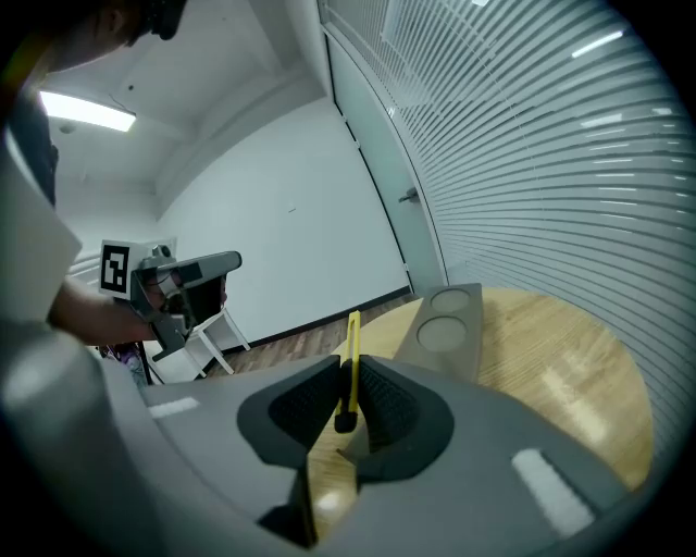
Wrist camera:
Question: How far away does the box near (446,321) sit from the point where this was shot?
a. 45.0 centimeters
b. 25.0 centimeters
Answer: b

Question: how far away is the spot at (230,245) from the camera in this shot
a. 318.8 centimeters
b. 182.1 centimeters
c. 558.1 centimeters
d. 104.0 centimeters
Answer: b

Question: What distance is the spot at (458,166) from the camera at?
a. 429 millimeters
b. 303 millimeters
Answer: a

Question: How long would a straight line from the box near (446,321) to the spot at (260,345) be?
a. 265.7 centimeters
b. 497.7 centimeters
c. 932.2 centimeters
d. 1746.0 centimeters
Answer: a

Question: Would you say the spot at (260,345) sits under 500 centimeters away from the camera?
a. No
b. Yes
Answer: b

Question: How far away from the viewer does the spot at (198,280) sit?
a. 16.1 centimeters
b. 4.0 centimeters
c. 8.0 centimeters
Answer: a

